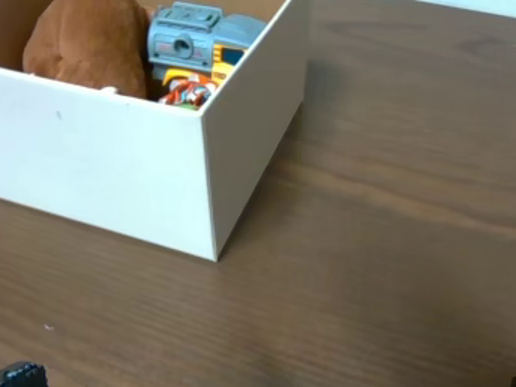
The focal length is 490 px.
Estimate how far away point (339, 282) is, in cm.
27.8
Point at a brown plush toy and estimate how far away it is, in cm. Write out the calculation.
Location: (86, 50)
Edges: (38, 21), (145, 44)
Span in the image = sqrt((145 - 38)^2 + (44 - 21)^2) = 109 px
Real span ≈ 7.1 cm
Distance = focal length * real span / span in the image = 490 * 7.1 / 109 = 31.9 cm
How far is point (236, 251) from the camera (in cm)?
29.1
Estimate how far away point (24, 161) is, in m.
0.27
